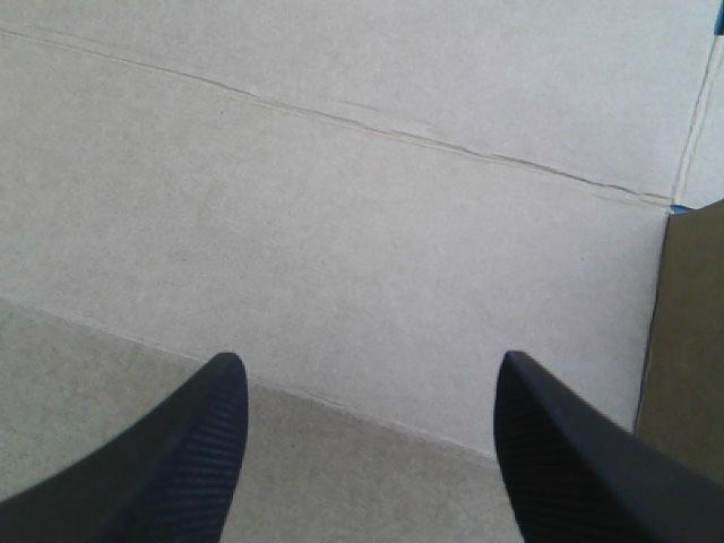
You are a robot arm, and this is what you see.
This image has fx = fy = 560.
[INFO] direct distance the surface at (251, 259)–the surface at (163, 438): 13.5cm.
[INFO] the surface at (163, 438) or the surface at (251, 259) in front: The surface at (163, 438).
[INFO] farther from viewpoint the surface at (66, 222) vs the surface at (703, 207): The surface at (66, 222).
[INFO] camera depth of the surface at (386, 466): 21.0cm.
[INFO] measured distance the surface at (386, 466) to the surface at (260, 294): 8.0cm.
[INFO] distance camera to the surface at (260, 294): 21.6cm.
[INFO] viewer distance to the surface at (511, 222): 20.7cm.
